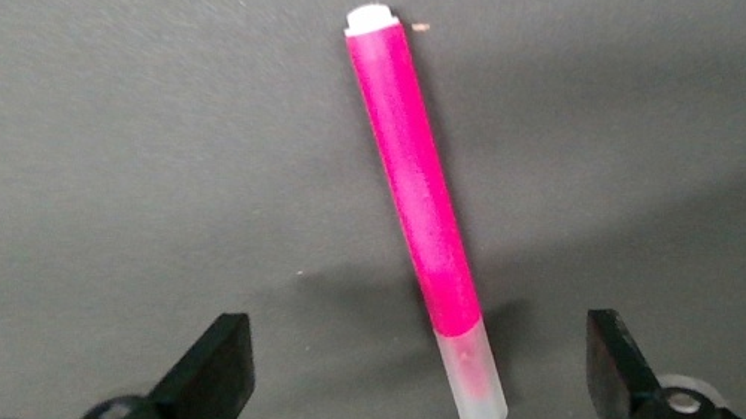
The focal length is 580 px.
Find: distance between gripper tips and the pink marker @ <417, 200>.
1.7 inches
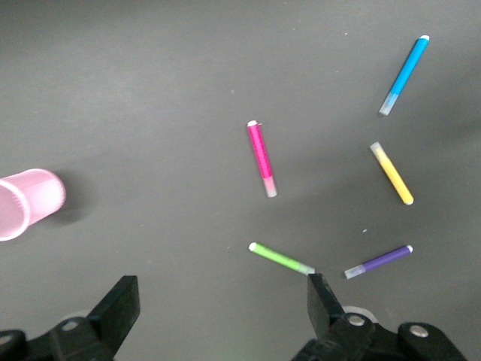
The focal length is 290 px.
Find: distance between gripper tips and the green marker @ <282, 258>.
15.3 inches
